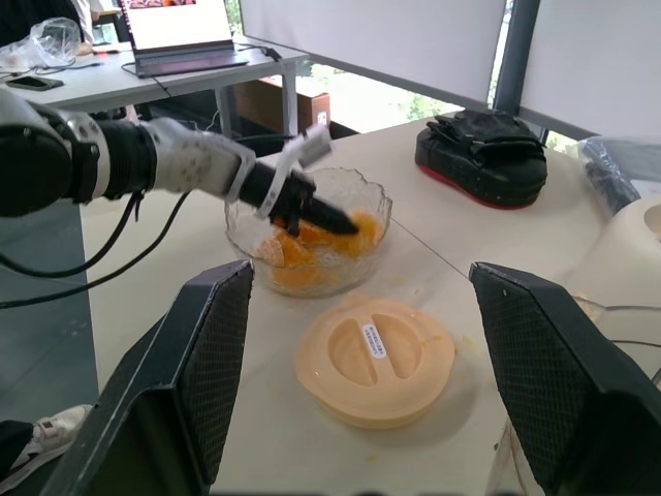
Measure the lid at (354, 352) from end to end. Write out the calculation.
Real span ≈ 12.1 cm
Edge pixels: (309, 330), (438, 394)
Apparent span = √((438 - 309)² + (394 - 330)²) = 144 px
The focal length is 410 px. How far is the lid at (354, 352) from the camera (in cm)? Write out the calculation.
Distance = focal length × real span / apparent span = 410 × 12.1 / 144 = 34.5 cm
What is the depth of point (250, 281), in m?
0.10
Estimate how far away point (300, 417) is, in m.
0.32
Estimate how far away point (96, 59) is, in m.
1.32
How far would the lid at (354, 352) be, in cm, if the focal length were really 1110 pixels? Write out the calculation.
Distance = focal length × real span / apparent span = 1110 × 12.1 / 144 = 93.3 cm
